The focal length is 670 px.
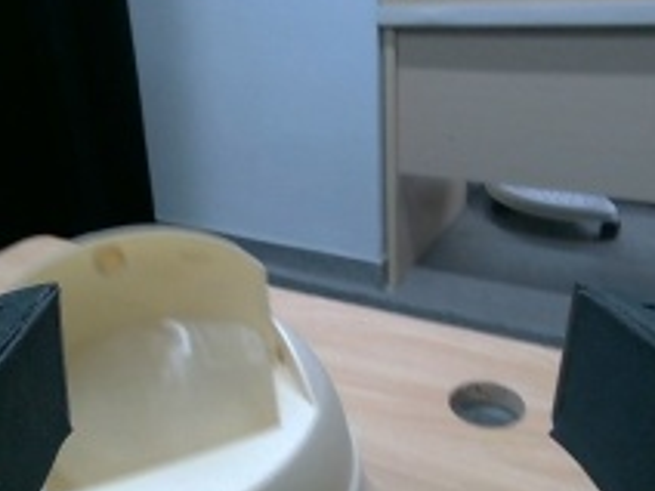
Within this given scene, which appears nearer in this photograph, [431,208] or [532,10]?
[532,10]

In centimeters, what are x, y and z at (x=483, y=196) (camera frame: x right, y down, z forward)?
(51.1, -16.2, 231.6)

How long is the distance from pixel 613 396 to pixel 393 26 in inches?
59.78

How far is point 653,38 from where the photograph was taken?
4.301 ft

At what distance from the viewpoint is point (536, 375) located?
491 mm

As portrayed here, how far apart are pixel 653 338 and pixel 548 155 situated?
1493mm

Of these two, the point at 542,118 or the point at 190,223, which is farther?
the point at 190,223

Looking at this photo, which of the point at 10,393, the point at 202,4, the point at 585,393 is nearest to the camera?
the point at 10,393

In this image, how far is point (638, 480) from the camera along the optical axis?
8.4 cm

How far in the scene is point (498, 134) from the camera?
1.531 m

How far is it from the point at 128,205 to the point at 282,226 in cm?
43.8

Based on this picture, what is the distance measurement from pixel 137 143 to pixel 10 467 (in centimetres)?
173.5

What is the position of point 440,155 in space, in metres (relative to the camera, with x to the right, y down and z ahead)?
(0.258, -0.208, 1.622)

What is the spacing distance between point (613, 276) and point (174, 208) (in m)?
1.269

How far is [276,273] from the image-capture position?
1.943 meters

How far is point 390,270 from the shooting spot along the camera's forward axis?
70.93 inches

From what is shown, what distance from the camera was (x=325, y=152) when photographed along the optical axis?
1745 millimetres

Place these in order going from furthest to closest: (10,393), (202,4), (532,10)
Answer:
(202,4) > (532,10) > (10,393)

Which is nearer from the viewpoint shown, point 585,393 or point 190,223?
point 585,393

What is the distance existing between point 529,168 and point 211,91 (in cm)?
85.9

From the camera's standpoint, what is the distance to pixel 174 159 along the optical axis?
2021 mm

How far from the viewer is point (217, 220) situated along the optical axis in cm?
204.2

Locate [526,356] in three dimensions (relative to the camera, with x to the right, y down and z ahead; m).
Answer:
(0.146, 0.083, 0.512)
